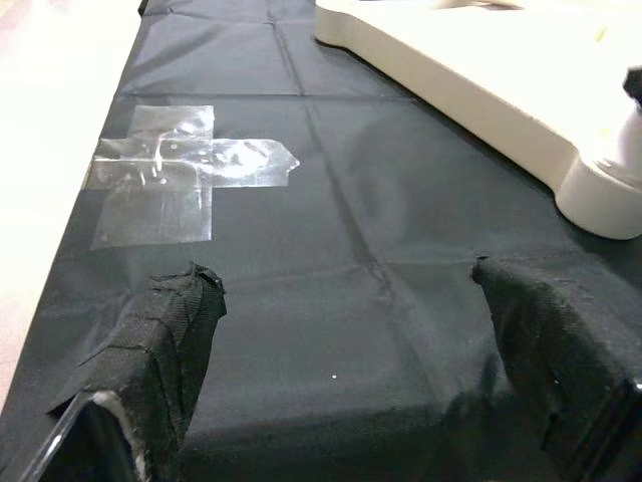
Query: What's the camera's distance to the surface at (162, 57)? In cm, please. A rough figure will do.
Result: Around 37 centimetres.
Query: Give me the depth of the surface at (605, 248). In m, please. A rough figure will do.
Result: Around 0.23 metres.
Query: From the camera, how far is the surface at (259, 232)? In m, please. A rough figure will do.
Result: Around 0.22 metres.
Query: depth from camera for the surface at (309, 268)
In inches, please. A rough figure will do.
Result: Around 8 inches.
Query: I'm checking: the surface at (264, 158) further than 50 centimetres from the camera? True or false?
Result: False.
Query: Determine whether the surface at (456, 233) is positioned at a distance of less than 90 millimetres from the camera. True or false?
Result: False.
